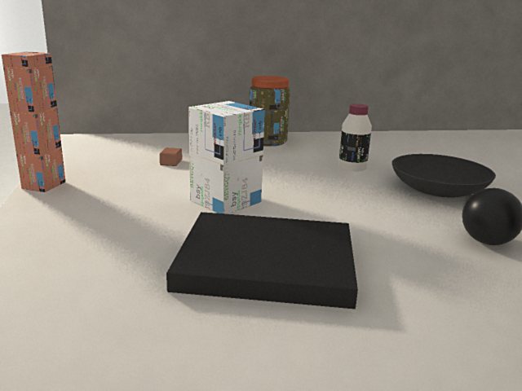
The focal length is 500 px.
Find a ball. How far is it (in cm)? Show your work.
Pixel: (493, 216)
Opposite edges: (491, 188), (491, 244)
Size in pixels = 244 − 188 = 56 px
Real size ≈ 6.4 cm
Distance = focal length × real size ÷ size in pixels = 500 × 6.4 ÷ 56 = 57.1 cm
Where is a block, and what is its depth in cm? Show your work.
Pixel: (170, 156)
Opposite edges: (159, 156), (181, 156)
Size in pixels = 181 − 159 = 22 px
Real size ≈ 3.6 cm
Distance = focal length × real size ÷ size in pixels = 500 × 3.6 ÷ 22 = 81.8 cm
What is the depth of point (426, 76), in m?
1.125
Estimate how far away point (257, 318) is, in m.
0.433
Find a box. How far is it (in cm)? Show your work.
Pixel: (267, 261)
Opposite edges: (180, 250), (354, 266)
Size in pixels = √((354 − 180)² + (266 − 250)²) = 175 px
Real size ≈ 17.2 cm
Distance = focal length × real size ÷ size in pixels = 500 × 17.2 ÷ 175 = 49.1 cm
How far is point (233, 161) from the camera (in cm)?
62.2
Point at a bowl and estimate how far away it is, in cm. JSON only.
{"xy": [442, 173], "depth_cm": 79.7}
